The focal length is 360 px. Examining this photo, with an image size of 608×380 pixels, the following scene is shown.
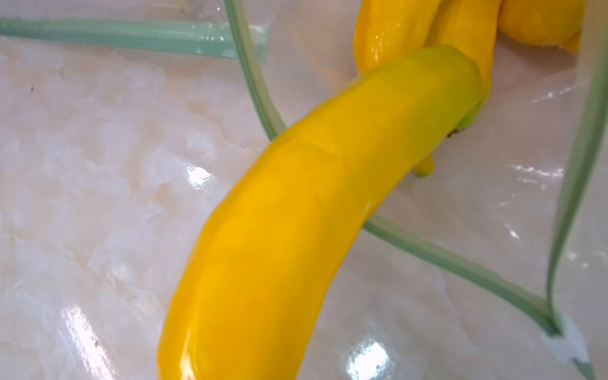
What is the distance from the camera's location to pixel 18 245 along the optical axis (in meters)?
0.181

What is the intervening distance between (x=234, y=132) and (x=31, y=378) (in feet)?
0.547

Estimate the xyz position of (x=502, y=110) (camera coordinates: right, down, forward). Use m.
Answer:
(0.103, -0.040, 0.219)

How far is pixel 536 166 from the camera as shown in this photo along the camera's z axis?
207 mm

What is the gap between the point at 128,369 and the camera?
16.0 centimetres

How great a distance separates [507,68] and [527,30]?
0.022 m

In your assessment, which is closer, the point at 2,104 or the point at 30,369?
the point at 30,369

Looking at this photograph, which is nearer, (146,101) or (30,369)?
(30,369)

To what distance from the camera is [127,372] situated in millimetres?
160

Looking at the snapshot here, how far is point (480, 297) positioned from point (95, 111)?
24.0cm

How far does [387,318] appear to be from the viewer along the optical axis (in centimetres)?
17.6

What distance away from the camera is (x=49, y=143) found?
0.676ft

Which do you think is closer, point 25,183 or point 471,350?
point 471,350

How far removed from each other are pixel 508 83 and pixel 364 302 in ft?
0.463

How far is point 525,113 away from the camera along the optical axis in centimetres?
21.8

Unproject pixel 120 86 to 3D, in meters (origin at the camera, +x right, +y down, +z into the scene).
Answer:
(-0.125, -0.065, 0.223)

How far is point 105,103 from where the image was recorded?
0.714 feet
